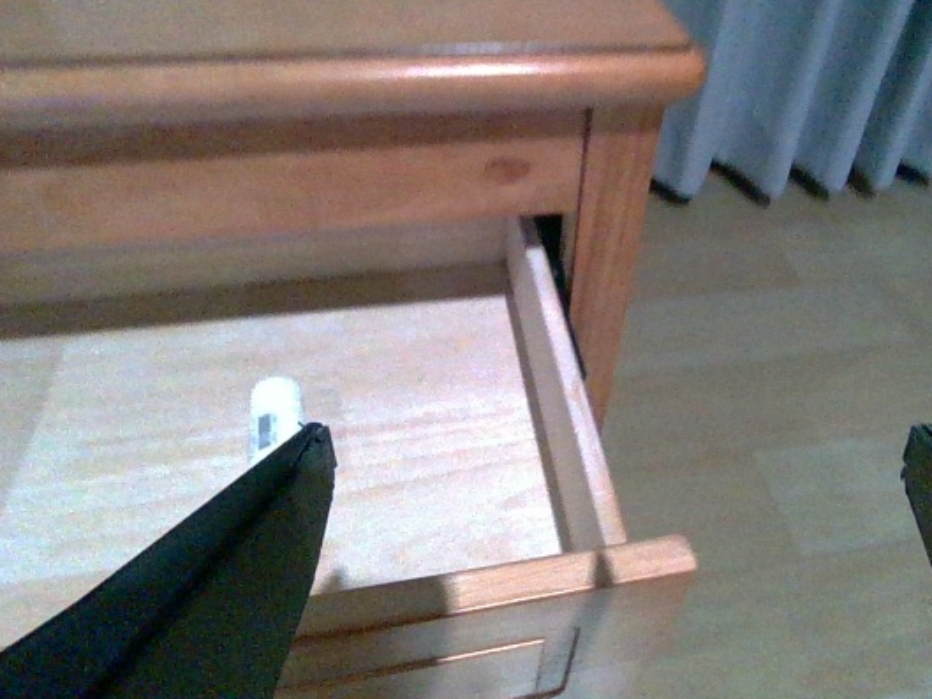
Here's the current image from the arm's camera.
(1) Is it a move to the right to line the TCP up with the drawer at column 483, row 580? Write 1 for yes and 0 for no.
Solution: 0
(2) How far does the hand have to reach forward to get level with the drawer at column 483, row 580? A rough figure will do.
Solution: 8 centimeters
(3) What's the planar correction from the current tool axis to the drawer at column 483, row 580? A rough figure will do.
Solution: left: 3 centimeters; down: 13 centimeters
